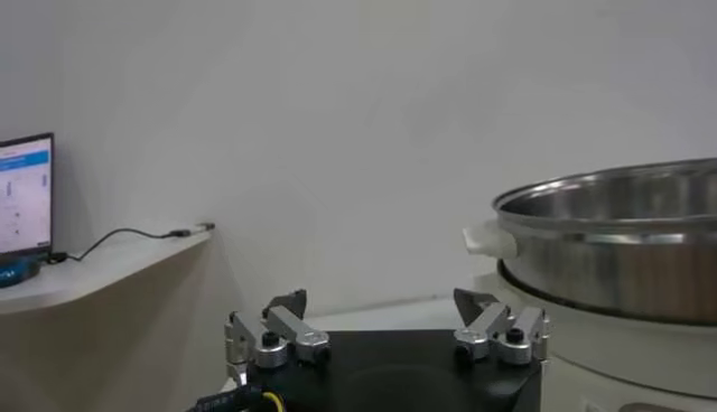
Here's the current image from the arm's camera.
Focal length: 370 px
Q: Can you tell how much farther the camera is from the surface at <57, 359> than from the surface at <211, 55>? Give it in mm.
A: 138 mm
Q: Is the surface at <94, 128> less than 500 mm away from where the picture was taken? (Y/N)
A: N
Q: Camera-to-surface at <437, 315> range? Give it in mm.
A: 649 mm
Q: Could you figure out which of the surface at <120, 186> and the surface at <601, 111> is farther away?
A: the surface at <120, 186>
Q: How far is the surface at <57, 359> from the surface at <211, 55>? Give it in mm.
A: 770 mm
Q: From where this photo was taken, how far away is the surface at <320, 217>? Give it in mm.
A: 721 mm
